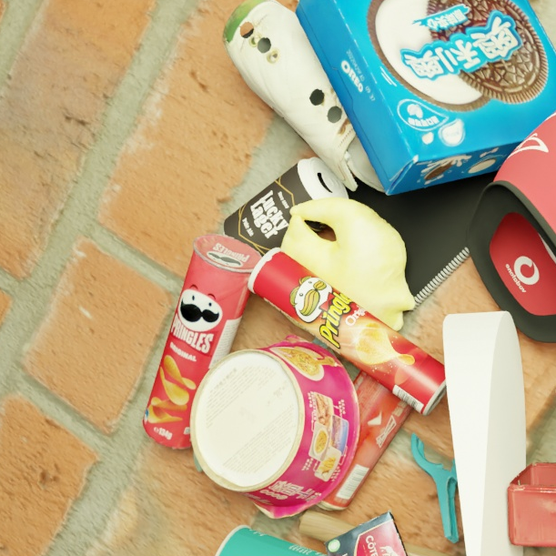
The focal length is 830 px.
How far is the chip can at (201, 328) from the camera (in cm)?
88.8
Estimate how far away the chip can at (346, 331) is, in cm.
80.6
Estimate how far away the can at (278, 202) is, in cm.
88.6
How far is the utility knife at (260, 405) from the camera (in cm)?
90.1
